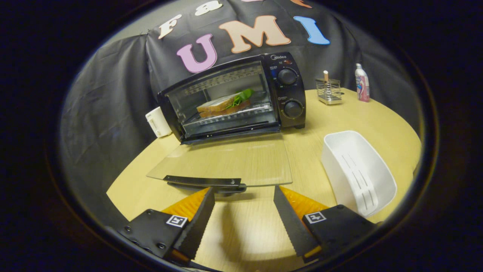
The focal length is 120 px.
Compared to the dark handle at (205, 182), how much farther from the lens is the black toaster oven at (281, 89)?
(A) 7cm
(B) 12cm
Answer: (A)
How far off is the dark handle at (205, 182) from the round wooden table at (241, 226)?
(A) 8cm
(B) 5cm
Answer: (A)
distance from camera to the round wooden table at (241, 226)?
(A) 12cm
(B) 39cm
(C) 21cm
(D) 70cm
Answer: (A)
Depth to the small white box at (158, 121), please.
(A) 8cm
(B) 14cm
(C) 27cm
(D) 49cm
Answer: (D)
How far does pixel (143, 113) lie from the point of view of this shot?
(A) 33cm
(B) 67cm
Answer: (B)
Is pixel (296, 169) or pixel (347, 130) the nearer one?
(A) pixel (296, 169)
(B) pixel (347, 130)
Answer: (A)
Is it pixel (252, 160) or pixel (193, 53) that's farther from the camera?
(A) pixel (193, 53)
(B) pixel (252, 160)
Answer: (A)
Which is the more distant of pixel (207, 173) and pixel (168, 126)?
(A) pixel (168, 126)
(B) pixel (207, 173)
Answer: (A)
